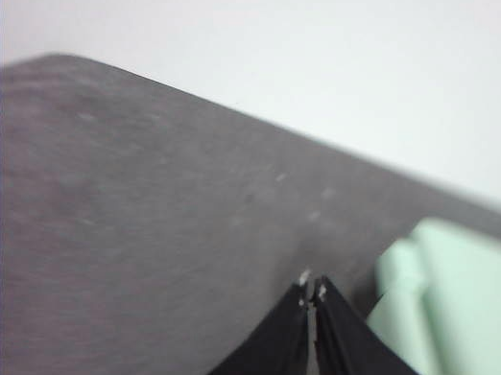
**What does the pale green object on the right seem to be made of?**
It looks like smooth plastic, though the blur makes it hard to be sure.

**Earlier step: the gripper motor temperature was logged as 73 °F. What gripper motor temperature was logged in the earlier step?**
The logged gripper motor temperature was 73 °F.

**Is the point at pixel (478, 325) left or right of the gripper, and by how much? No need to be exact.**
10 centimetres to the right

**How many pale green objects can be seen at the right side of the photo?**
There seems to be one, with a narrower part along its left side.

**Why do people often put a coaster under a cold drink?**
A coaster keeps the water that forms on the glass from marking the table.

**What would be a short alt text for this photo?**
Blurry dark surface beside a pale green object

